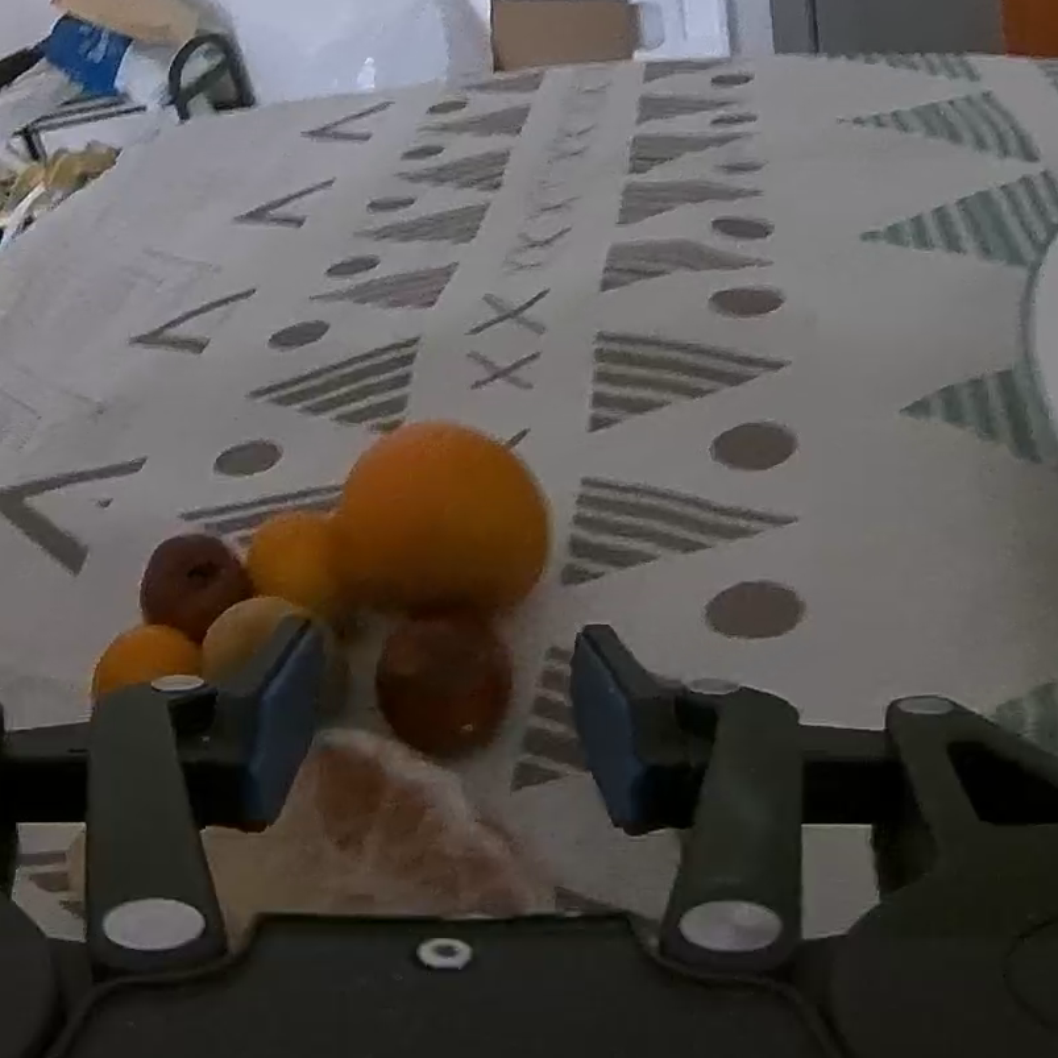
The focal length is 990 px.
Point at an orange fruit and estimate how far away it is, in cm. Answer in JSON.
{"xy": [442, 521], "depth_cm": 17.4}
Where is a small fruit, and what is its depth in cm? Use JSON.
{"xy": [442, 680], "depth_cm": 16.6}
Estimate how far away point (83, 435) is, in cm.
27.9
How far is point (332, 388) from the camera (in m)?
0.268
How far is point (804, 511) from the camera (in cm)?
19.7
